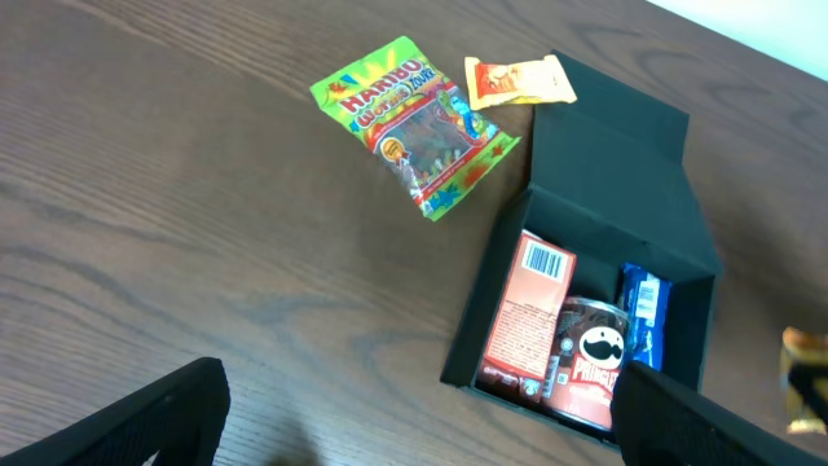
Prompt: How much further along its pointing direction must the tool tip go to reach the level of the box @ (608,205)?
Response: Approx. 29.4cm.

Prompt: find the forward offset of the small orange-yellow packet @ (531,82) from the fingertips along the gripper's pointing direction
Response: It's 42.8cm.

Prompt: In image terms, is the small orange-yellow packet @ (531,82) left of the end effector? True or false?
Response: False

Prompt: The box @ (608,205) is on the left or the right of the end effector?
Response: Right for the box @ (608,205).

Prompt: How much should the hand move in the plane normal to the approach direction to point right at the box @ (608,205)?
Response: The gripper should go 17.9cm to the right and 7.6cm down.

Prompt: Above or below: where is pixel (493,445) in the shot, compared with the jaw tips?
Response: In the shot, pixel (493,445) is below the jaw tips.

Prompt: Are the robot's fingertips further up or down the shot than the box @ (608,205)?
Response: The robot's fingertips are further down in the shot.

